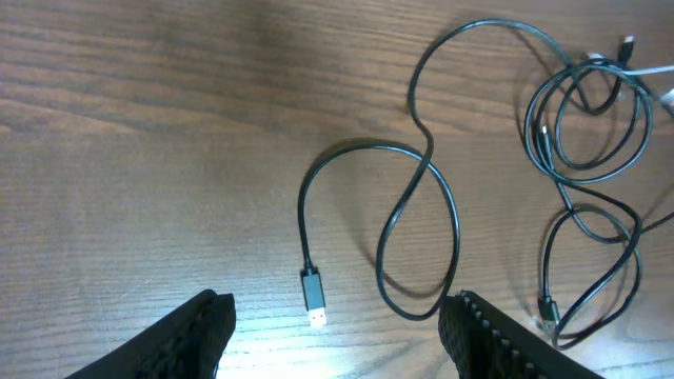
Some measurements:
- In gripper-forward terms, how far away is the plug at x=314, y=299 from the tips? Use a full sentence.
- Along the gripper's pointing direction, the plug at x=314, y=299 lies ahead of the fingertips by 12.8 cm.
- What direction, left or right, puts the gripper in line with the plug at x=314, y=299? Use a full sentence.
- The plug at x=314, y=299 lies to the gripper's left.
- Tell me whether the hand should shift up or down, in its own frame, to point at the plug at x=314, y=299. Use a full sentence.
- In the end effector's frame, pointing straight at the plug at x=314, y=299 requires the gripper to move down.
